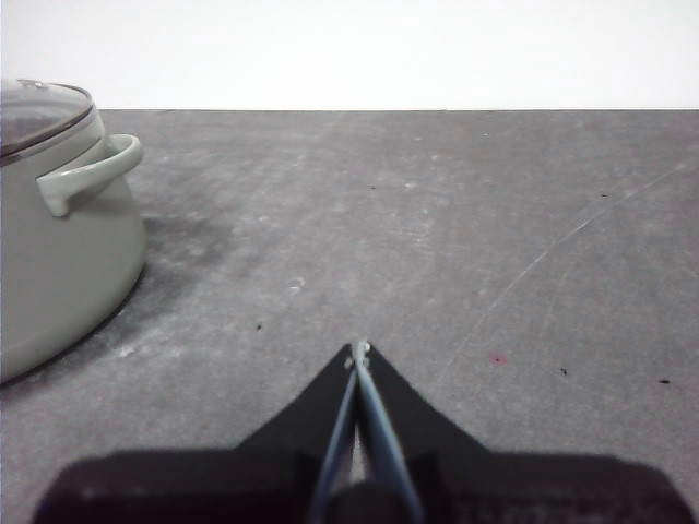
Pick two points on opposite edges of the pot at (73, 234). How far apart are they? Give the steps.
True span ≈ 18.2 cm
Opposite edges: (73, 87), (73, 342)
Apparent span = 342 − 87 = 255 px
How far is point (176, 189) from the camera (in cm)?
55.2
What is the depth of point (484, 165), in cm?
55.1
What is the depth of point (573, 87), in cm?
69.0
